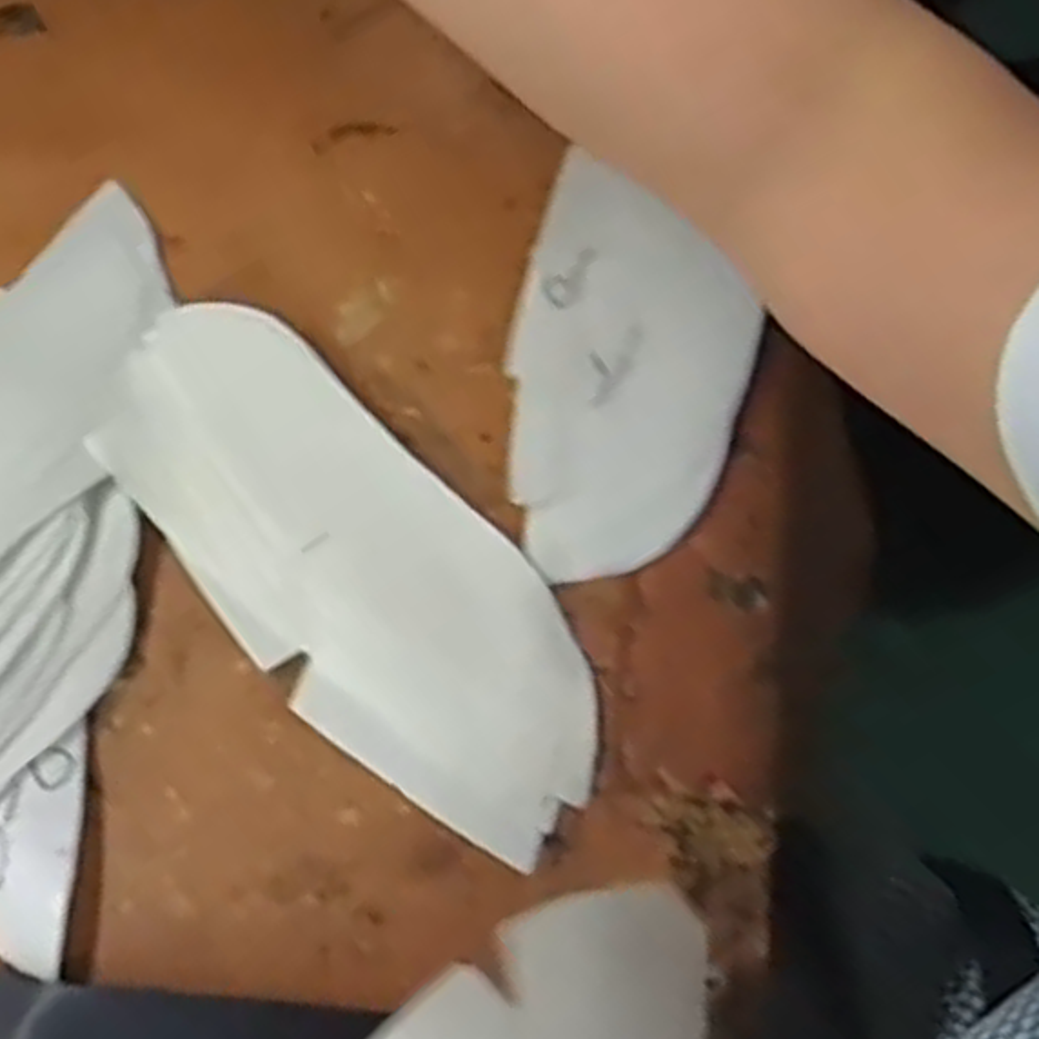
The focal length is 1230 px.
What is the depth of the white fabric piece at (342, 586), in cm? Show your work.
Opposite edges: (132, 358), (586, 800)
Physical size ≈ 23.2 cm
Apparent size = √((586 - 132)² + (800 - 358)²) = 634 px
Depth = focal length · physical size / apparent size = 1230 · 23.2 / 634 = 45.0 cm
